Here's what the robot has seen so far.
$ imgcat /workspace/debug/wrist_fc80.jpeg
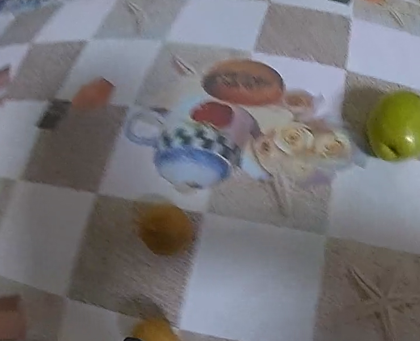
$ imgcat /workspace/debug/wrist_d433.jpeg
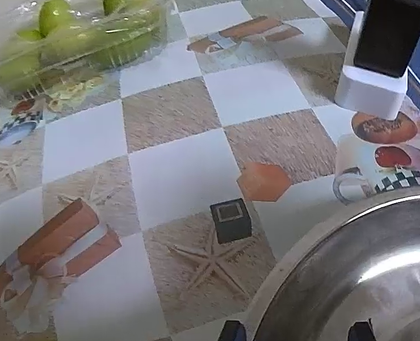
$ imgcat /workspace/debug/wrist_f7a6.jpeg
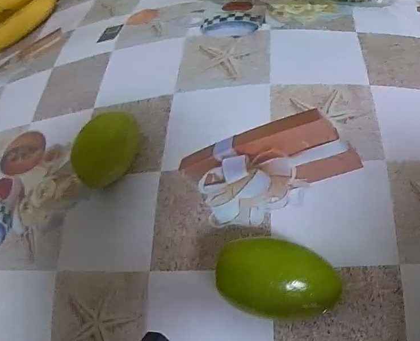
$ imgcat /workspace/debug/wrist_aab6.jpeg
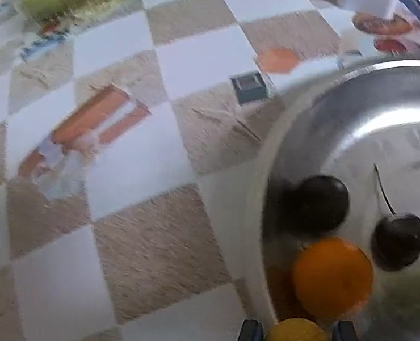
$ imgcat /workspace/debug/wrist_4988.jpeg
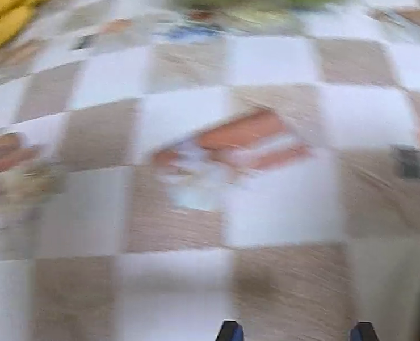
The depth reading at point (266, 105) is 24.0 cm.
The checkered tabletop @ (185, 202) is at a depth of 21.1 cm.
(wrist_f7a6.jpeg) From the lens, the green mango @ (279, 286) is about 13.4 cm away.
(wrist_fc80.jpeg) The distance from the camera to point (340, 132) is 20.2 cm.
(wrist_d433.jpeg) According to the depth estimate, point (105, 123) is 25.7 cm from the camera.
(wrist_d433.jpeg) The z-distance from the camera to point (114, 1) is 32.1 cm.
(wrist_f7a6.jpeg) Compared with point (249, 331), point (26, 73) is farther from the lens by 16.2 cm.
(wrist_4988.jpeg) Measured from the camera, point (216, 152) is 22.6 cm away.
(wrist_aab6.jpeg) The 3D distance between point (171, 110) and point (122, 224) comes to 7.9 cm.
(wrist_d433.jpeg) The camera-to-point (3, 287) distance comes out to 19.0 cm.
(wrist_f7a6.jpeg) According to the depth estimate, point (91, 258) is 19.7 cm from the camera.
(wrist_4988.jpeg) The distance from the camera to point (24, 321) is 18.9 cm.
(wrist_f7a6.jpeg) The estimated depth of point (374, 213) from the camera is 16.9 cm.
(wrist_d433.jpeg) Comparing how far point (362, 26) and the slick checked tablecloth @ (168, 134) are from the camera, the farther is the slick checked tablecloth @ (168, 134).
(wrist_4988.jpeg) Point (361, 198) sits 19.4 cm from the camera.
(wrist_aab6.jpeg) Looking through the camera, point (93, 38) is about 28.0 cm away.
